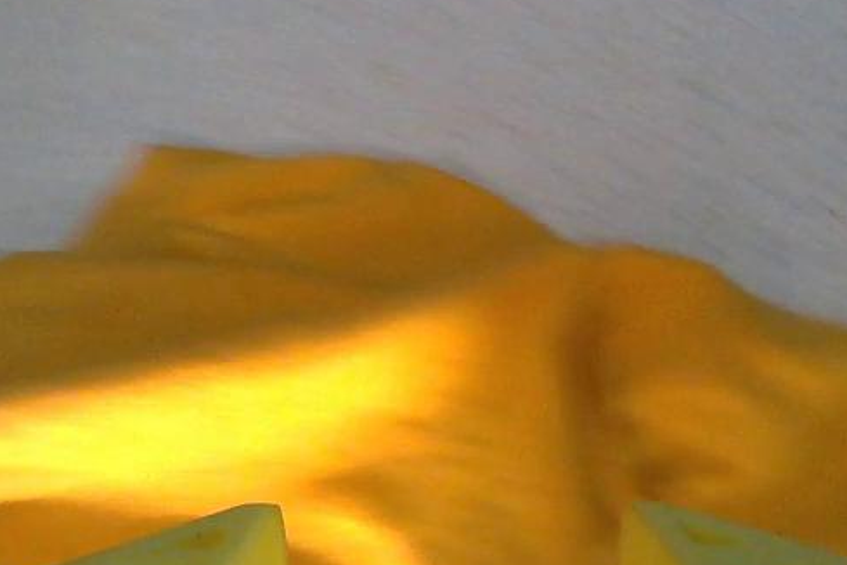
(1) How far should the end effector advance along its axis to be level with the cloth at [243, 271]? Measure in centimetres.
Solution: 20.5cm
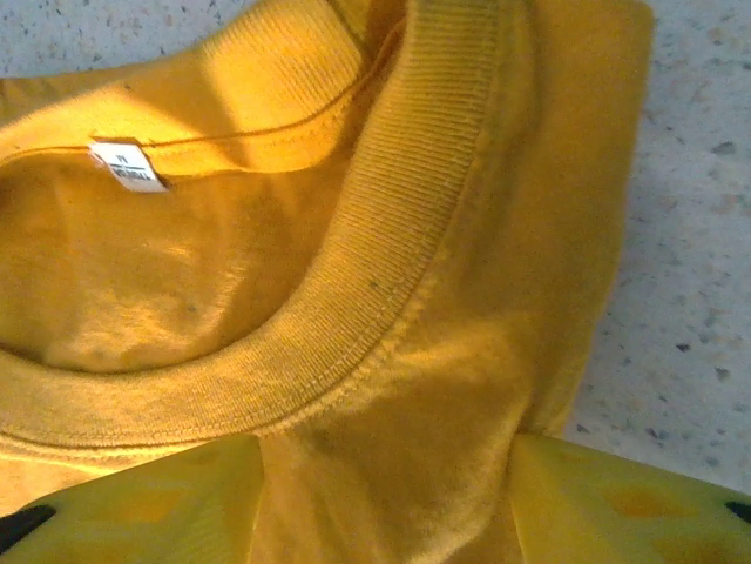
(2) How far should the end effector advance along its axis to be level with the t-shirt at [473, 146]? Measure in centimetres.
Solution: 2.2cm
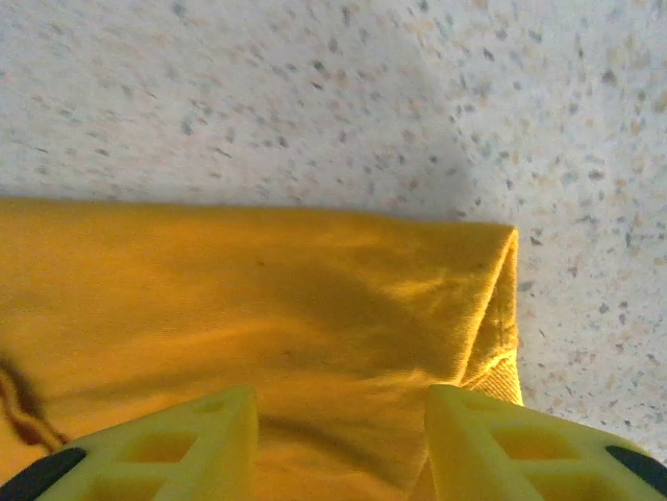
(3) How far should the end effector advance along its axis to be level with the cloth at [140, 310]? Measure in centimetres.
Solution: 5.0cm
